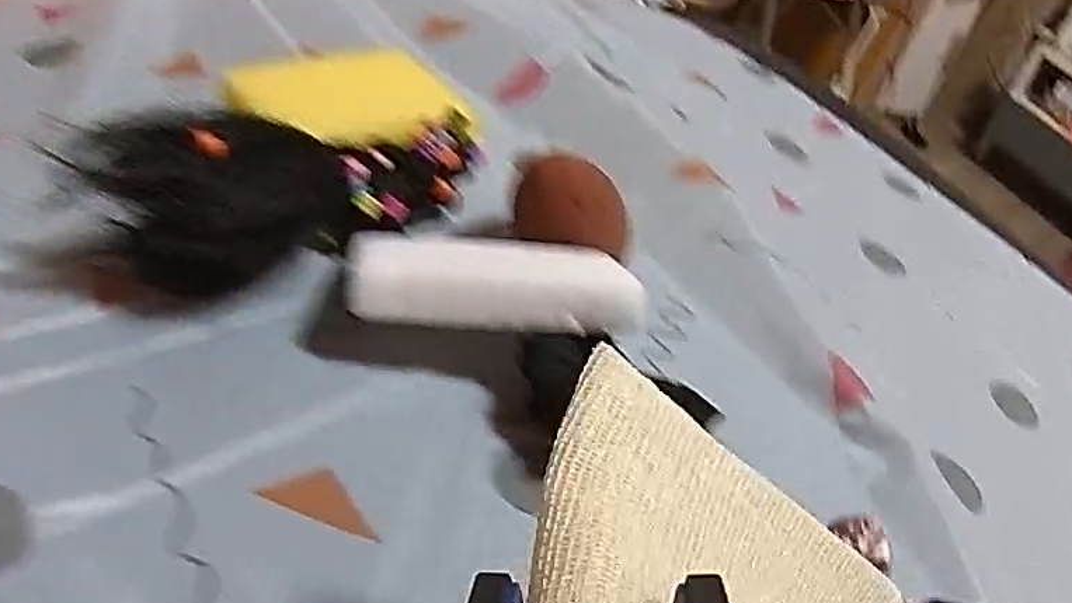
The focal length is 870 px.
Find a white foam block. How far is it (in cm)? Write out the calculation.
Pixel: (497, 289)
Opposite edges: (343, 274), (648, 297)
Span in the image = sqrt((648 - 343)**2 + (297 - 274)**2) = 306 px
Real span ~ 10.2 cm
Distance = focal length * real span / span in the image = 870 * 10.2 / 306 = 29.0 cm
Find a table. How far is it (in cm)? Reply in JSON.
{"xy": [336, 429], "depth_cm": 25.6}
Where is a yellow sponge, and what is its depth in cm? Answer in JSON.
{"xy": [343, 89], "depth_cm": 35.0}
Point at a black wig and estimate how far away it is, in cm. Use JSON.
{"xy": [209, 212], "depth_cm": 24.5}
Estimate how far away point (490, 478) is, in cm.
26.4
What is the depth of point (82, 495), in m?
0.201
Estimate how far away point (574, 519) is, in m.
0.133
